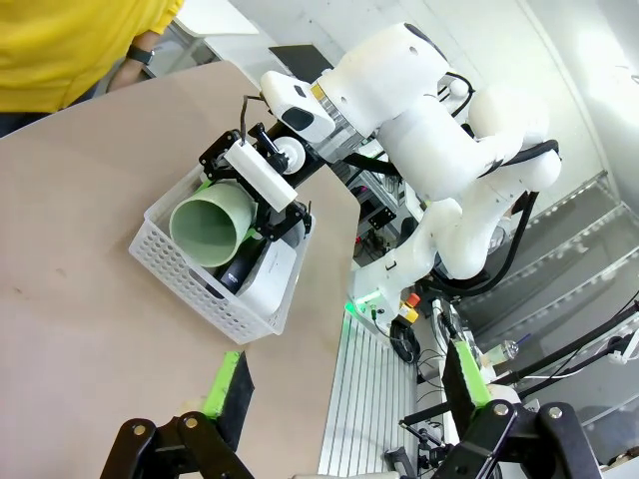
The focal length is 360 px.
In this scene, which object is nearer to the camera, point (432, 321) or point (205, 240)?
point (205, 240)

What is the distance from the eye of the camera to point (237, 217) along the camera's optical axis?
0.396 m

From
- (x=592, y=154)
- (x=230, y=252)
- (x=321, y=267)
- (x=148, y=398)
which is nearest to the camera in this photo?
(x=148, y=398)

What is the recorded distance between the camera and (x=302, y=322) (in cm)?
59.1

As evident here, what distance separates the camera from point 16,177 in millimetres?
306

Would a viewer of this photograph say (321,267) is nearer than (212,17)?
Yes

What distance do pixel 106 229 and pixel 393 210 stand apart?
1.572 meters

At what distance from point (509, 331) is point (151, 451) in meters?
2.832

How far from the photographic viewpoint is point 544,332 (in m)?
2.199

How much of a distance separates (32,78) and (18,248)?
260mm

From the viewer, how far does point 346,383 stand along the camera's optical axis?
812 mm

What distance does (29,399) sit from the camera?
0.224 meters

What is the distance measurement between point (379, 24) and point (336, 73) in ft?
8.669

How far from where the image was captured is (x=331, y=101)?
13.88 inches

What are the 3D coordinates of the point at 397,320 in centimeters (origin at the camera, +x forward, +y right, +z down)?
(111.3, 24.5, 23.9)

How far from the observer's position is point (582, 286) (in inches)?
84.48

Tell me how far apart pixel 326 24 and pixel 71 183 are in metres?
2.756

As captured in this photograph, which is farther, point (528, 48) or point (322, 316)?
point (528, 48)

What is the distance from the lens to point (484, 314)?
2705 millimetres

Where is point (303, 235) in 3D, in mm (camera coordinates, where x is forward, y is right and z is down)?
(577, -28, -16)

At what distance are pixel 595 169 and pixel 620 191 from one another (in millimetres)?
309

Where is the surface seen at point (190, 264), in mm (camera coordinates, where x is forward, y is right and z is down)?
(380, -143, 22)

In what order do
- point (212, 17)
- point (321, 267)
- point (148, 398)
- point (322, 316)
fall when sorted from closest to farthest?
1. point (148, 398)
2. point (322, 316)
3. point (321, 267)
4. point (212, 17)
